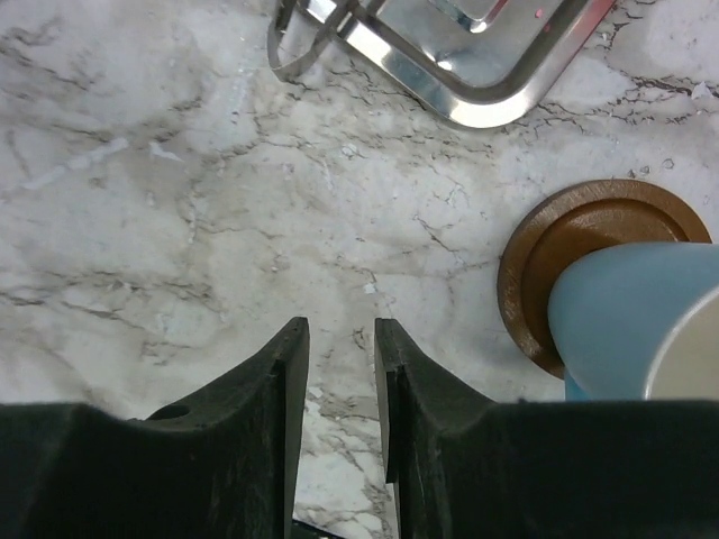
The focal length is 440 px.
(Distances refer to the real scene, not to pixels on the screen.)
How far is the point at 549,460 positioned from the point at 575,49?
0.757 ft

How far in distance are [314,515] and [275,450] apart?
21.5 centimetres

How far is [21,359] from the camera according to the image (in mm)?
252

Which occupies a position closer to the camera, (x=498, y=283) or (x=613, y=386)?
(x=613, y=386)

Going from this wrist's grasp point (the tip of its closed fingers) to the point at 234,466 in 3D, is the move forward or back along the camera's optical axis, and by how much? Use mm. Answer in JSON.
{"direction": "back", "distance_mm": 91}

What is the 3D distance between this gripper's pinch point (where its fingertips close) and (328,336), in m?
0.099

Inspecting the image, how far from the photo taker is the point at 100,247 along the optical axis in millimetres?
239

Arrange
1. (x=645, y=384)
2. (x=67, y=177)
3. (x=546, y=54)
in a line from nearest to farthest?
1. (x=645, y=384)
2. (x=546, y=54)
3. (x=67, y=177)

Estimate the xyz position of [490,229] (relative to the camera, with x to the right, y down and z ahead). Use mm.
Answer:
(68, -22, 233)

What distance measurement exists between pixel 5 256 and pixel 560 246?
0.978 feet

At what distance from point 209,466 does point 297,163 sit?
0.195 metres

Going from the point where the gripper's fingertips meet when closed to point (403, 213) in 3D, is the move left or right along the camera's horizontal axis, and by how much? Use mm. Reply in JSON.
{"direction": "right", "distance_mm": 29}

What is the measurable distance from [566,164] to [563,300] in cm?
7.2

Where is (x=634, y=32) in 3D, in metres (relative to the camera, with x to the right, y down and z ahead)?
(0.133, -0.117, 0.214)

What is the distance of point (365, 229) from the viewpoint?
234 millimetres

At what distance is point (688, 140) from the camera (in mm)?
223

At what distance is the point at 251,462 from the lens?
2.60 inches

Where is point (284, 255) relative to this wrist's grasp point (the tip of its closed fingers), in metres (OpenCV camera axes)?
(-0.034, -0.027, 0.089)

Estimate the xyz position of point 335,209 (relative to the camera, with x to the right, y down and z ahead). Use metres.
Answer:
(-0.014, -0.033, 0.233)

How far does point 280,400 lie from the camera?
0.090m

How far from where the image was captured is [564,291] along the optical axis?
0.209 metres

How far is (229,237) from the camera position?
0.775 ft

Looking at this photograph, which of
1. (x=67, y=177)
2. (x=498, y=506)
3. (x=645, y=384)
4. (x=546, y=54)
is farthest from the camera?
(x=67, y=177)

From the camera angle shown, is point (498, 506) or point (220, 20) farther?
point (220, 20)

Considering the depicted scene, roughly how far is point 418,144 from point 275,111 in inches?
2.93

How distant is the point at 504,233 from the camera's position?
9.18 inches

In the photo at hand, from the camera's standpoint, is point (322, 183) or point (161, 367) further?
point (161, 367)
